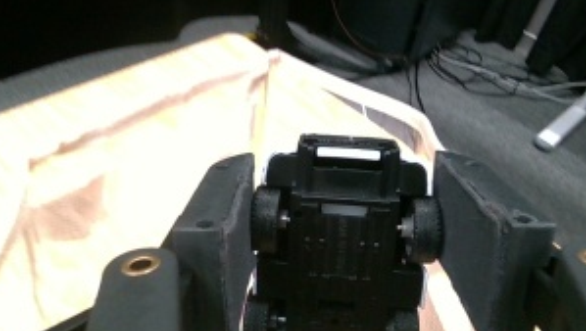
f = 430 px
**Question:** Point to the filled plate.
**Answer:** Not in this picture.

**Question:** camera to the spot at (508, 204) distance pls
Use centimeters.
**Answer:** 7.4

**Question:** Locate a small black toy car and estimate the distance from the camera (centimeters).
**Answer:** (338, 263), 9.5 cm

